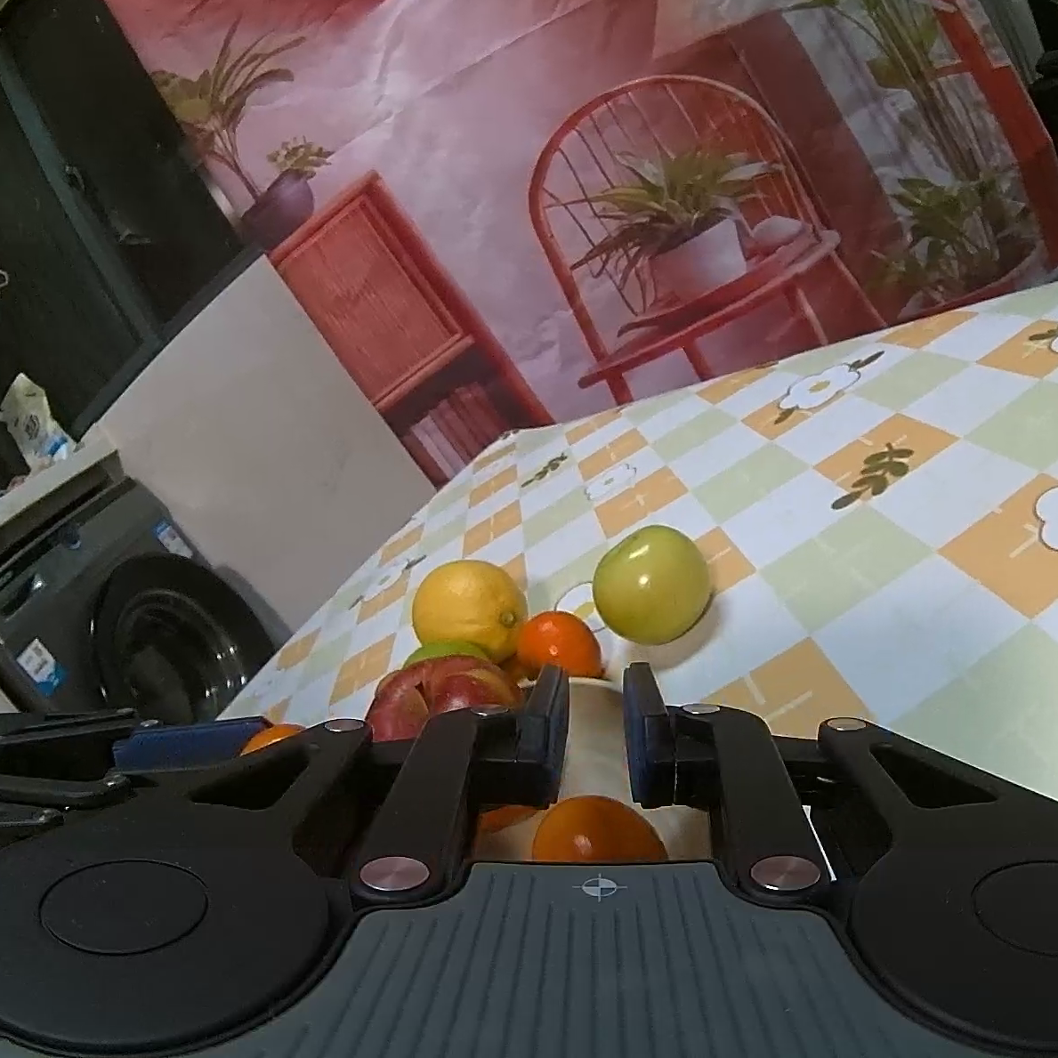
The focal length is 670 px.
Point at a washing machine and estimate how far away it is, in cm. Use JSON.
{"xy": [105, 614], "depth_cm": 95.1}
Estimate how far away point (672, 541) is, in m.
0.263
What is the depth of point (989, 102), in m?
0.814
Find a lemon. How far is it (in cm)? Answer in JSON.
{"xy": [471, 601], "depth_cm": 31.2}
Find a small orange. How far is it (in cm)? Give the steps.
Position in the image: (555, 638)
Edges: (518, 637), (600, 647)
Size in the image = √((600 - 518)² + (647 - 637)²) = 83 px
Physical size ≈ 3.5 cm
Distance = focal length × physical size / size in the image = 670 × 3.5 / 83 = 28.3 cm
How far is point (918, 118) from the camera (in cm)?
83.8
